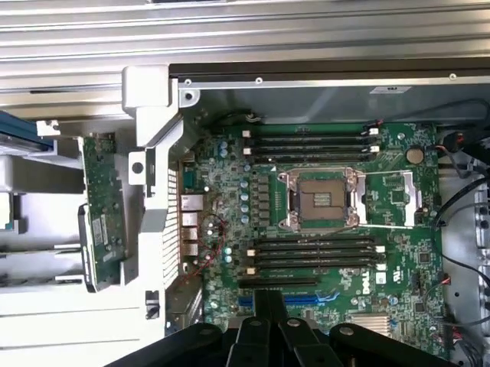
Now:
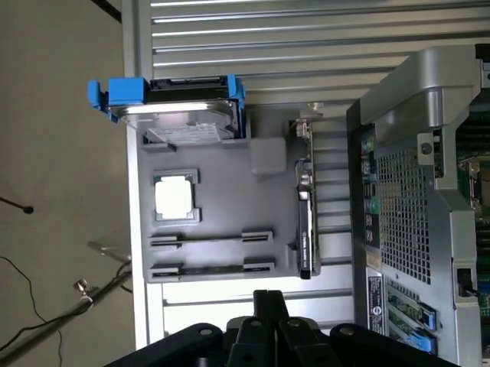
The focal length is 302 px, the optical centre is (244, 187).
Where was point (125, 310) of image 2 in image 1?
hidden
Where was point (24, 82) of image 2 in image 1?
out of view
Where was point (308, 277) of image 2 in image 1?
[94, 291]
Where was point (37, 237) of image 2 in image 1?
out of view
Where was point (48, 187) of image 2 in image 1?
out of view
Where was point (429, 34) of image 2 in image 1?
[261, 44]
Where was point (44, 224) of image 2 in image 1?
out of view
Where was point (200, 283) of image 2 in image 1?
[29, 293]
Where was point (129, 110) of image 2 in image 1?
out of view
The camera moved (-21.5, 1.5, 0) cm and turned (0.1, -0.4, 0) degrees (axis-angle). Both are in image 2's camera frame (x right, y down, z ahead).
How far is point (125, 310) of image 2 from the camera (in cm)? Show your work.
In image 1: hidden, so can't triangulate
Estimated depth ≈ 122.6 cm
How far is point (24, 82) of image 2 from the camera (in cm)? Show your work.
In image 1: out of view, so can't triangulate
Estimated depth ≈ 128.6 cm
